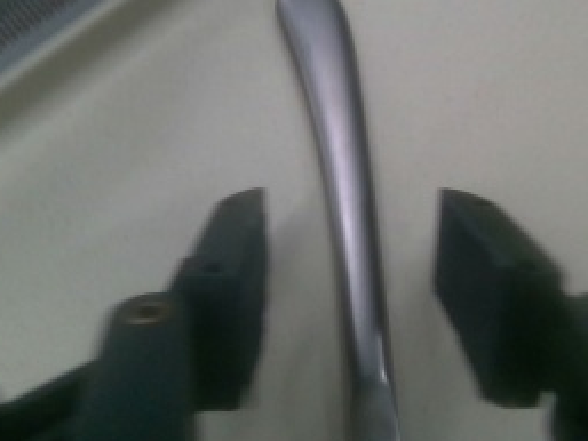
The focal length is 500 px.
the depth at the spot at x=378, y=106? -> 0.134 meters
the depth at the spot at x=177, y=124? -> 0.131 meters
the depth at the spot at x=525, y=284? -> 0.069 meters
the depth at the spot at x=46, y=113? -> 0.129 meters
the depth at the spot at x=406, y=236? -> 0.127 meters
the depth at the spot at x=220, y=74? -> 0.134 meters
